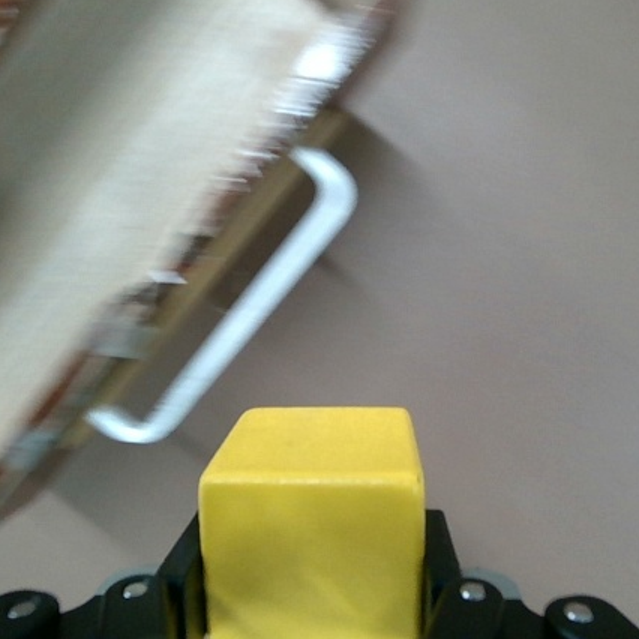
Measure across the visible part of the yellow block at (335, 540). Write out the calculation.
True size ≈ 5.0 cm
Endpoints: (201, 540), (423, 540)
Size in the image = 423 − 201 = 222 px
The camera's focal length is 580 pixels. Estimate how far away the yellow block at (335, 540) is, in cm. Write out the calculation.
Distance from the camera = focal length × true size ÷ size in the image = 580 × 5.0 ÷ 222 = 13.1 cm
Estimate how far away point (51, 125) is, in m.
0.294
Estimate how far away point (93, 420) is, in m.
0.271
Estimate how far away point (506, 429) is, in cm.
42.7
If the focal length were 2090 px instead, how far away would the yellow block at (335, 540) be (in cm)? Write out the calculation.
Distance from the camera = focal length × true size ÷ size in the image = 2090 × 5.0 ÷ 222 = 47.1 cm
